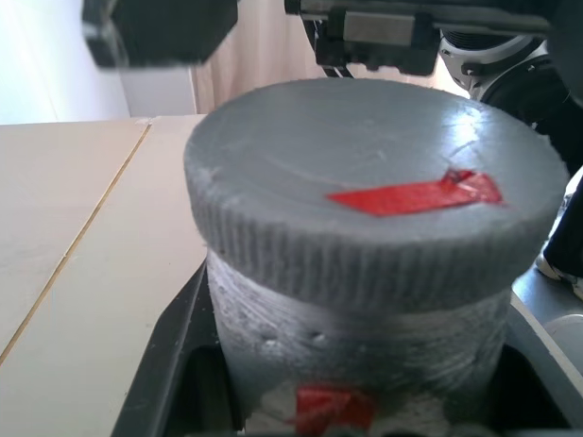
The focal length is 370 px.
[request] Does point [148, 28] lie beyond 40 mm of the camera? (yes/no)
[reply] Yes.
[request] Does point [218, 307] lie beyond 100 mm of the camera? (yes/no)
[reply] No.
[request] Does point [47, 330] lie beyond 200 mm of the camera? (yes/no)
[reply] Yes.
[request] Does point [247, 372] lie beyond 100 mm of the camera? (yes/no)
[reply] No.
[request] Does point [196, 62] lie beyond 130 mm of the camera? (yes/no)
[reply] No.
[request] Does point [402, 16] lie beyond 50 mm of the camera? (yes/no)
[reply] Yes.
